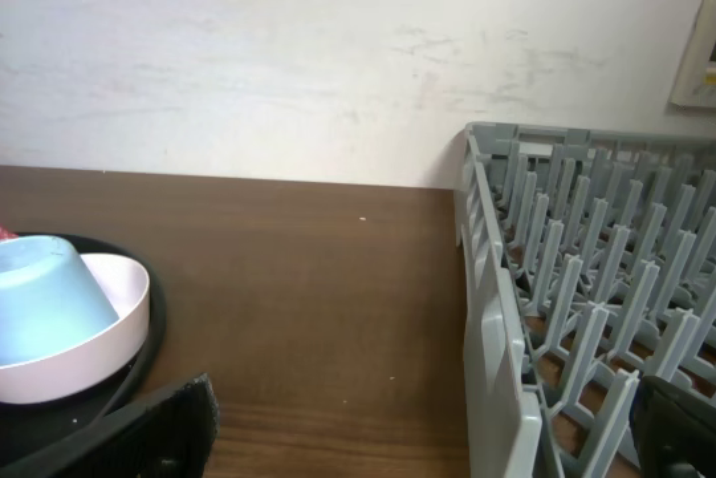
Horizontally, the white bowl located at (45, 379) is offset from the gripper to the left.
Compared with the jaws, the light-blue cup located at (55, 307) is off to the left.
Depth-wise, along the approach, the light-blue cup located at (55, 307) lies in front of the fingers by 6 inches.
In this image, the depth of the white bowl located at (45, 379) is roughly 10 inches.
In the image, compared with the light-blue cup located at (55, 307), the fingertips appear lower.
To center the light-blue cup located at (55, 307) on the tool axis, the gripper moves 9 inches left and 3 inches down.
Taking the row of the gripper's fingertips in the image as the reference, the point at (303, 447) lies below it.
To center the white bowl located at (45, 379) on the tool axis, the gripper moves 9 inches left and 5 inches down.
